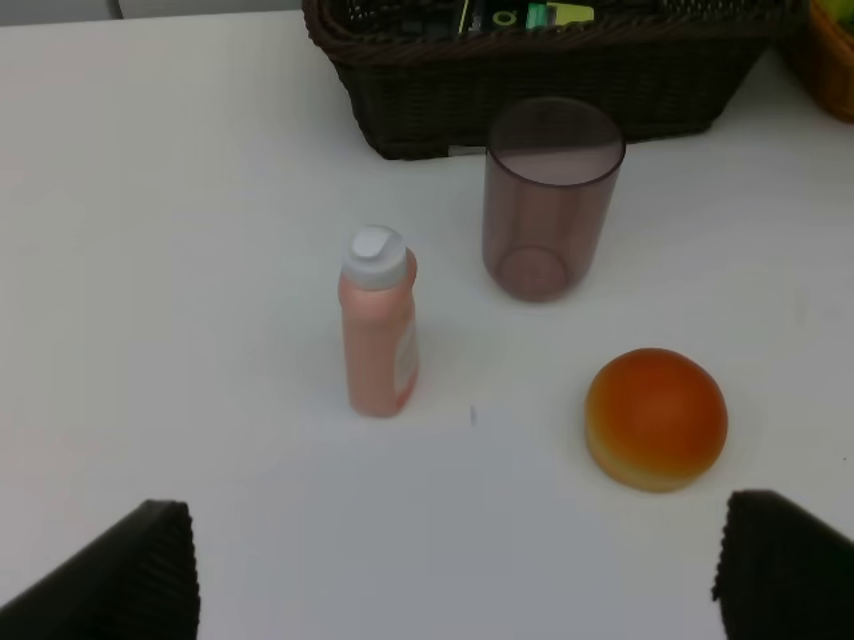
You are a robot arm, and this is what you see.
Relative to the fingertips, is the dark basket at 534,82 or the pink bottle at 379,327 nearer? the pink bottle
